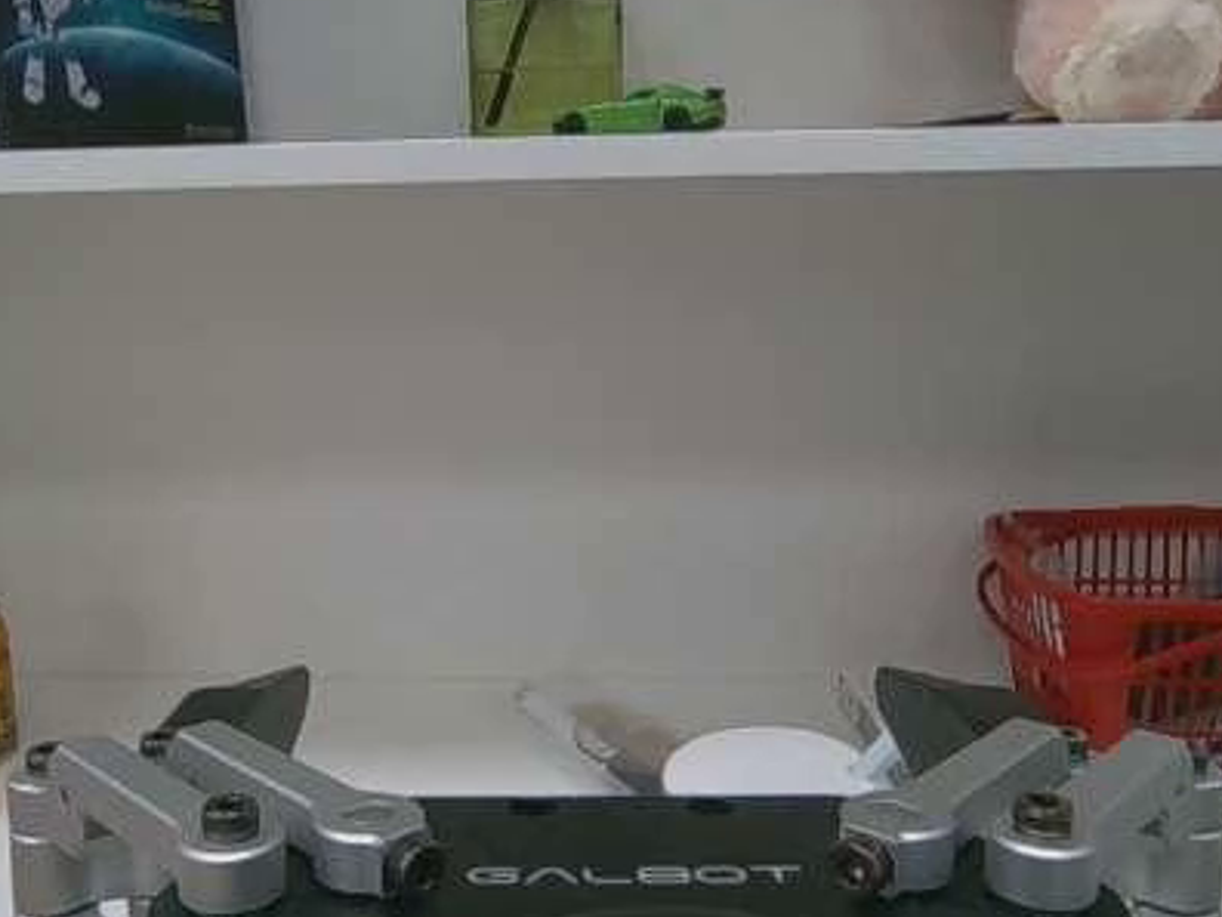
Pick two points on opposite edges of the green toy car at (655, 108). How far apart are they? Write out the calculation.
Physical size ≈ 7.2 cm
Endpoints: (565, 113), (722, 106)
Apparent size = √((722 - 565)² + (113 - 106)²) = 157 px
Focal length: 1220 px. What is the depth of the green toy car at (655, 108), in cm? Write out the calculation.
Distance from the camera = focal length × physical size / apparent size = 1220 × 7.2 / 157 = 55.9 cm
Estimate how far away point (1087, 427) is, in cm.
76.4
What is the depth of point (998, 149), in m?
0.507
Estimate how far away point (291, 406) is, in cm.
79.2
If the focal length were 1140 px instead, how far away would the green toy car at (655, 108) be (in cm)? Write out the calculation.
Distance from the camera = focal length × physical size / apparent size = 1140 × 7.2 / 157 = 52.3 cm
